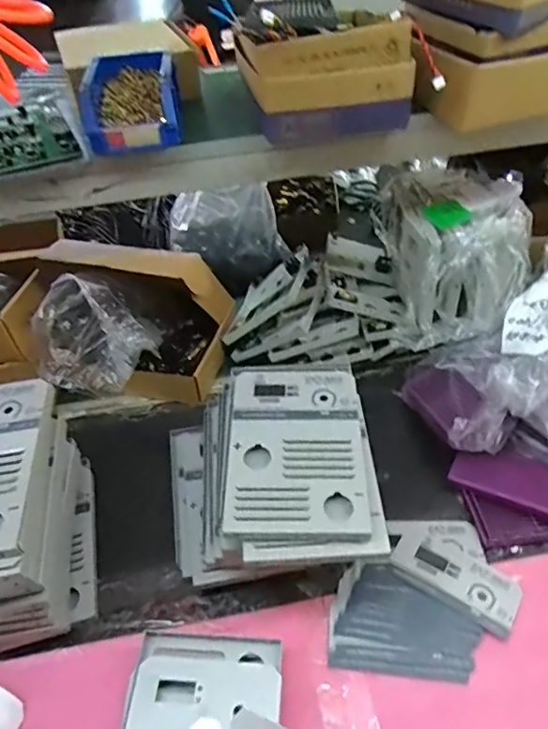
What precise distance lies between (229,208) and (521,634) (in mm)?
951

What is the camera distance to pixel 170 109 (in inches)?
23.92

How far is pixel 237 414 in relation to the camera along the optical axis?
0.65m

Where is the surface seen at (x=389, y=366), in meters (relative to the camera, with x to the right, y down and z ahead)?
(0.196, 0.004, 0.907)

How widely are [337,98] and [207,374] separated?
46.5 cm

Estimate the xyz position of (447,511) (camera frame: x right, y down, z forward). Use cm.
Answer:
(23.3, 19.7, 72.0)

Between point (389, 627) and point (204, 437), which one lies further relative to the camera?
point (204, 437)

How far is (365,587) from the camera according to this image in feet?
2.10

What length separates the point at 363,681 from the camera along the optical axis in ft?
1.90

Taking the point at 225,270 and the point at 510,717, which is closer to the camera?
the point at 510,717

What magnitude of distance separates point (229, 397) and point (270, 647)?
0.29m

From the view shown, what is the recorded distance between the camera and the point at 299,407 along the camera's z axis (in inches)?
25.51

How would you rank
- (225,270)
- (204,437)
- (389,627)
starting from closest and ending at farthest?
(389,627) → (204,437) → (225,270)

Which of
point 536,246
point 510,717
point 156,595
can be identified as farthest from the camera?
point 536,246

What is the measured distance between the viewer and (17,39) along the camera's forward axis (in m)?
0.46

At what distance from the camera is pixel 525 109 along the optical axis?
0.66 m

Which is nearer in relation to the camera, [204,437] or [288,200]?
[204,437]

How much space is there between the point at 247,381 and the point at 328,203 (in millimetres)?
654

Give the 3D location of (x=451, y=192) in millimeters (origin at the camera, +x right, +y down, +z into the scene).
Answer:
(291, -282, 878)

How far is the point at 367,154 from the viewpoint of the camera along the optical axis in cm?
71.0

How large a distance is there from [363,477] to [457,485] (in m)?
0.22

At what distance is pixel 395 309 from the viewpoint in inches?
36.71

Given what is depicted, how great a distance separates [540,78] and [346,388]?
43.5 cm
